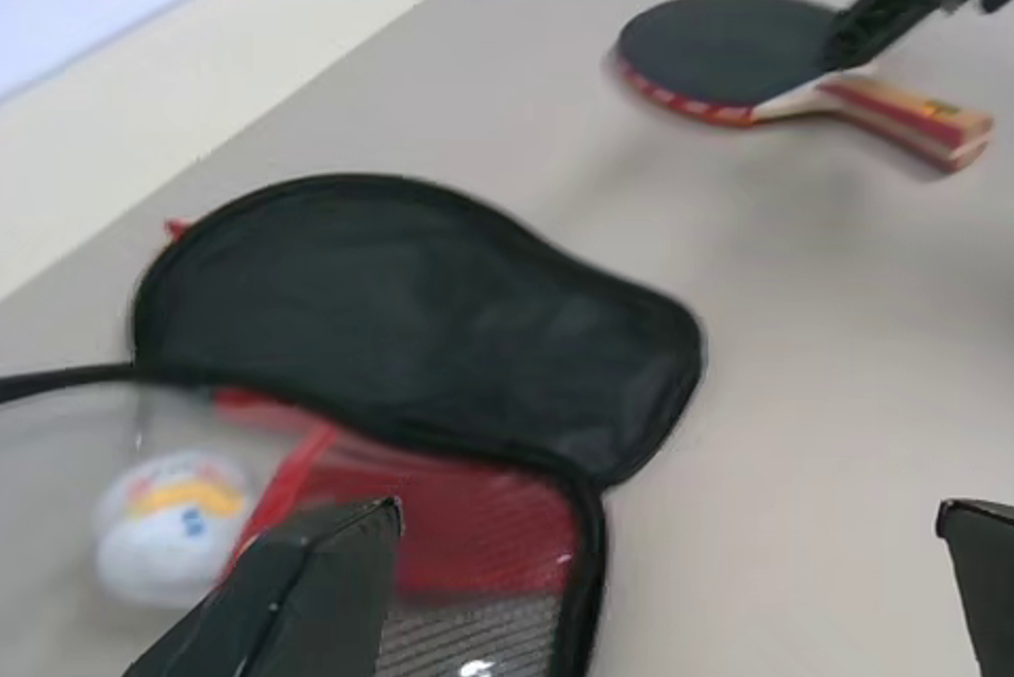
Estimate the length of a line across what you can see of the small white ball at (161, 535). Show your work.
Physical size ≈ 5.8 cm
Endpoints: (127, 605), (204, 450)
Apparent size = √((204 − 127)² + (605 − 450)²) = 173 px
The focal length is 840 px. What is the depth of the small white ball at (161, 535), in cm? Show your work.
Distance = focal length × physical size / apparent size = 840 × 5.8 / 173 = 28.2 cm
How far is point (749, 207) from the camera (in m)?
0.406
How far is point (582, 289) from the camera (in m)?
0.366
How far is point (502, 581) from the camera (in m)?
0.261
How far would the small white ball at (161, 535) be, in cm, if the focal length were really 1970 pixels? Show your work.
Distance = focal length × physical size / apparent size = 1970 × 5.8 / 173 = 66.0 cm
